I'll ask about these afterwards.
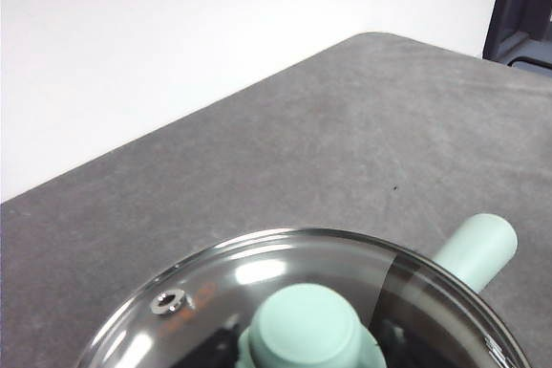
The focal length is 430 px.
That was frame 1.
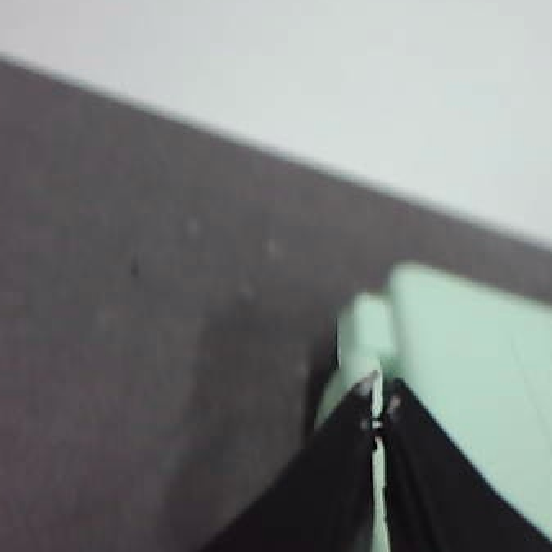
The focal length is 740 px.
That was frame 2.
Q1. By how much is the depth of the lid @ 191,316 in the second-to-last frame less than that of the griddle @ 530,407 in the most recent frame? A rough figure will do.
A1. 203 millimetres

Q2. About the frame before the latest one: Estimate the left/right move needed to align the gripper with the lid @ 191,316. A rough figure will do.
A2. 50 millimetres to the left

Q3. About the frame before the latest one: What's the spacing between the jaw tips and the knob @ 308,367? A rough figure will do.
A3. 16 millimetres

